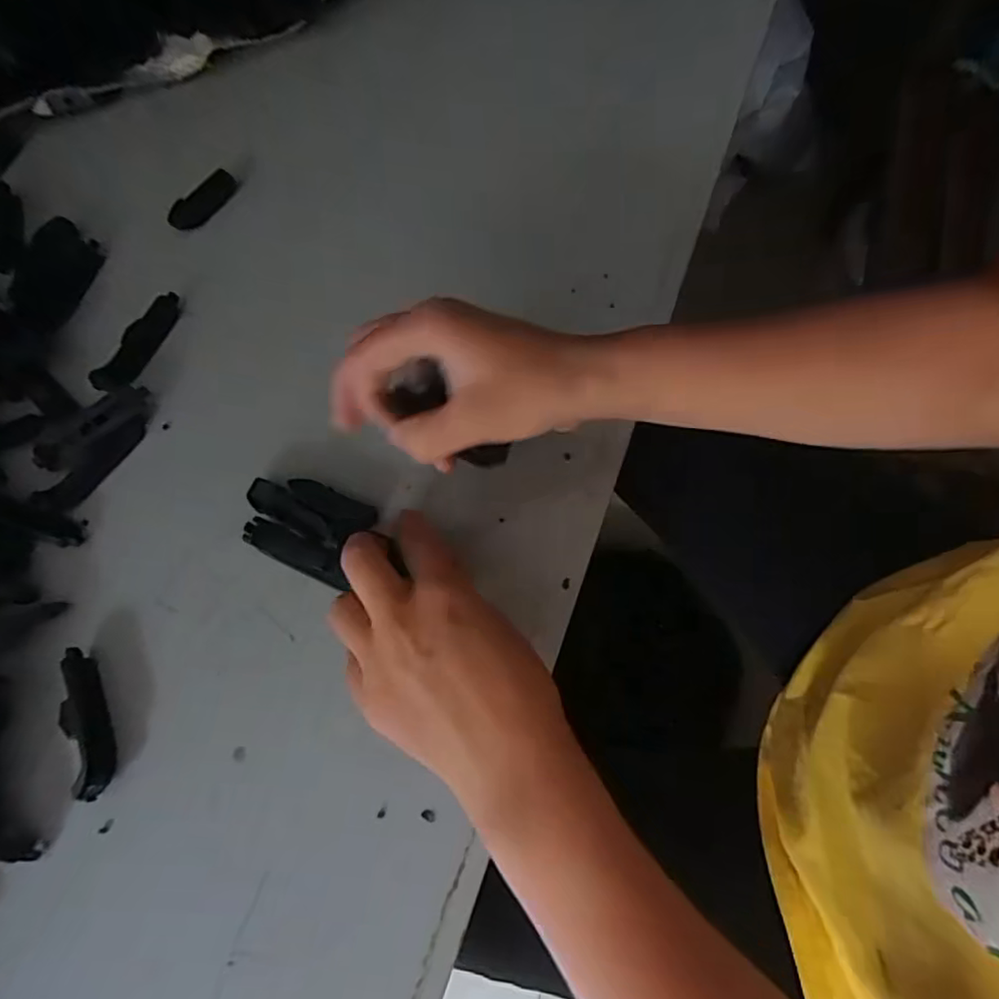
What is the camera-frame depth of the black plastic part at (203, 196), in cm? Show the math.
Edge pixels: (172, 227), (235, 177)
True size parallel to the image plane: about 5.5 cm
Apparent size = sqrt((235 - 172)^2 + (227 - 177)^2) = 80 px
Focal length: about 610 px
Depth = focal length * true size / apparent size = 610 * 5.5 / 80 = 41.9 cm
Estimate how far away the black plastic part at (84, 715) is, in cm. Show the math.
Edge pixels: (69, 648), (101, 795)
True size parallel to the image plane: about 7.7 cm
Apparent size = sqrt((101 - 69)^2 + (795 - 648)^2) = 150 px
Depth = focal length * true size / apparent size = 610 * 7.7 / 150 = 31.3 cm
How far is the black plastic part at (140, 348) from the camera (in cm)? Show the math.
Edge pixels: (177, 295), (99, 390)
True size parallel to the image plane: about 7.7 cm
Apparent size = sqrt((177 - 99)^2 + (390 - 295)^2) = 123 px
Depth = focal length * true size / apparent size = 610 * 7.7 / 123 = 38.2 cm
